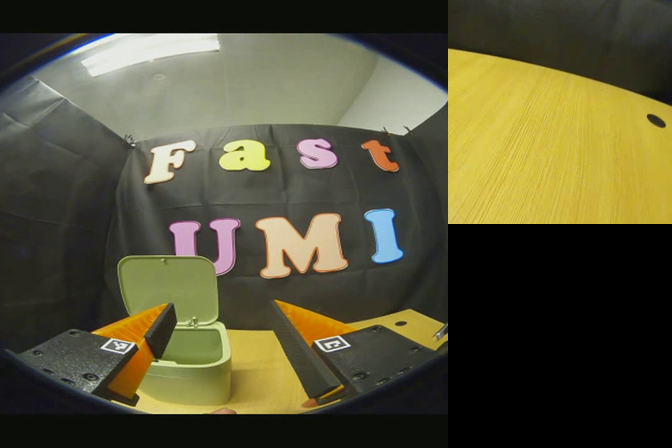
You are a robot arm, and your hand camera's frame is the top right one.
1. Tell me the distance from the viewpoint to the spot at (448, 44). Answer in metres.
0.663
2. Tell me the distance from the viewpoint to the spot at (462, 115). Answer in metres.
0.366
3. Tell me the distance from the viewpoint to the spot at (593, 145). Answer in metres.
0.384
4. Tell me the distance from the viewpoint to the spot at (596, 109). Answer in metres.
0.506
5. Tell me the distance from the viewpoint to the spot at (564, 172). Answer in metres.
0.309
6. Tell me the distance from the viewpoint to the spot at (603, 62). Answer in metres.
0.656
